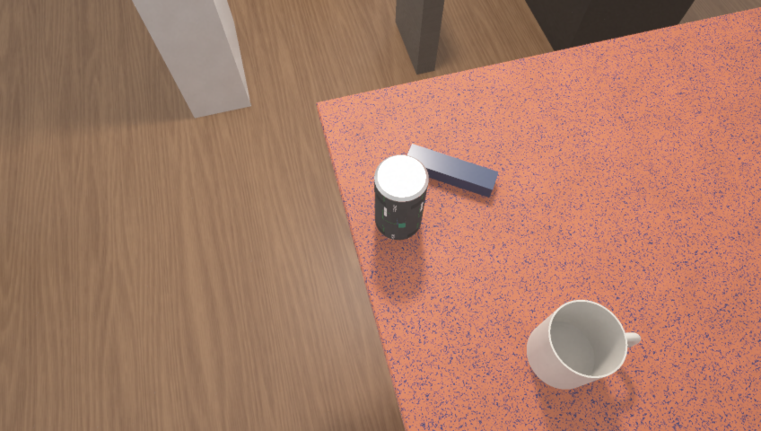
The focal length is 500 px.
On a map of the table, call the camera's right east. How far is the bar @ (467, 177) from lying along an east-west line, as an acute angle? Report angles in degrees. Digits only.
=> 21
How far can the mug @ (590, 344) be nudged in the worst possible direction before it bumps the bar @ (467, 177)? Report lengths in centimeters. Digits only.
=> 19.1
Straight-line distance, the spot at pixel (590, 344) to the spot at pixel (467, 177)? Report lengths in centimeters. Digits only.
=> 27.2
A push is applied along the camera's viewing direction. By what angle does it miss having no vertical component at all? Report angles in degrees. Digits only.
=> 64
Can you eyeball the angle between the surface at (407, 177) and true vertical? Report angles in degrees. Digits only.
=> 90
